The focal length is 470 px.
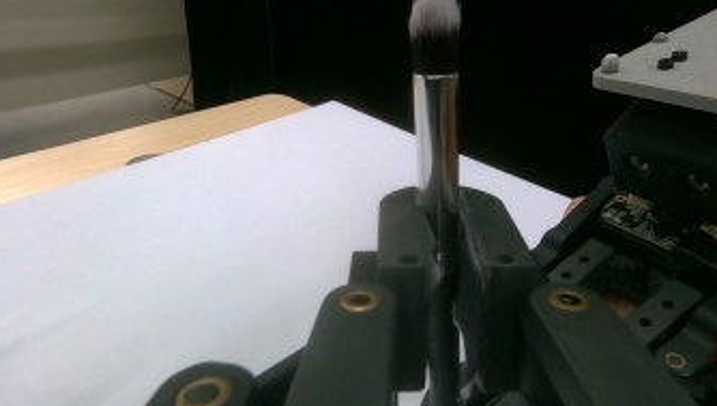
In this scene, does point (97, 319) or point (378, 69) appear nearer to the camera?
point (97, 319)

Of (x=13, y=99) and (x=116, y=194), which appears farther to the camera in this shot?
(x=13, y=99)

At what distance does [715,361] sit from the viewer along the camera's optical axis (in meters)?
0.121

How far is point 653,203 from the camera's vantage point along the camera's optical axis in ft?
0.505

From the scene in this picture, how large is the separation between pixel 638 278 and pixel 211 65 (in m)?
1.394

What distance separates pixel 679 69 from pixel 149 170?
399mm

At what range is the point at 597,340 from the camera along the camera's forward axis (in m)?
0.059

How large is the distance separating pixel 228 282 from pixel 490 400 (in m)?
0.228

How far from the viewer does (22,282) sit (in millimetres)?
293

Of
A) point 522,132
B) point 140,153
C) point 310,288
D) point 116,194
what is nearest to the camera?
point 310,288

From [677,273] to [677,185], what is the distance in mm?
29

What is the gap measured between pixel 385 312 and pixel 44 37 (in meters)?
1.621

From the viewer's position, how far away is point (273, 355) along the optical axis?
0.273m

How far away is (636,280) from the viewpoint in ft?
0.503

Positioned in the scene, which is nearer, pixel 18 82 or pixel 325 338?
pixel 325 338

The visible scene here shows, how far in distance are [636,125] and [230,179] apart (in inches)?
13.78

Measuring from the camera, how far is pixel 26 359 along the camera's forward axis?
251 mm

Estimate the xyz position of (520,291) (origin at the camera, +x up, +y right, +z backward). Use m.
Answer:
(-0.014, 0.026, -0.074)

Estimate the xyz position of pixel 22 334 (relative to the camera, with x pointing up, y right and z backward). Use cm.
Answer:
(-7.0, -17.9, -26.3)

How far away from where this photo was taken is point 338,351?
6.0cm

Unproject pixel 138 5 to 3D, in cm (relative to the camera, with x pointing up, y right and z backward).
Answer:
(62.9, -69.7, -152.3)

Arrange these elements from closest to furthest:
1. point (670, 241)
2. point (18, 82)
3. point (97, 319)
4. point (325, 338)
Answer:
point (325, 338) → point (670, 241) → point (97, 319) → point (18, 82)

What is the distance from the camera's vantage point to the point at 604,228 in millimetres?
162
